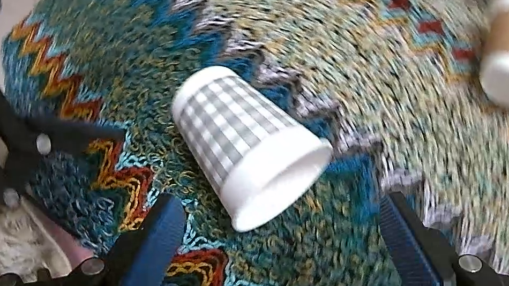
Question: What's the end-to-end length of the grey checked paper cup @ [257, 158]? Report lengths in centimetres. Number only.
Answer: 10.1

Question: Tell me how wide the grey checked paper cup @ [257, 158] is. Report lengths in centimetres. Number only.
Answer: 5.7

Question: Give me the range from the camera to the grey checked paper cup @ [257, 158]. Report lengths in centimetres. Number only.
Answer: 16.1

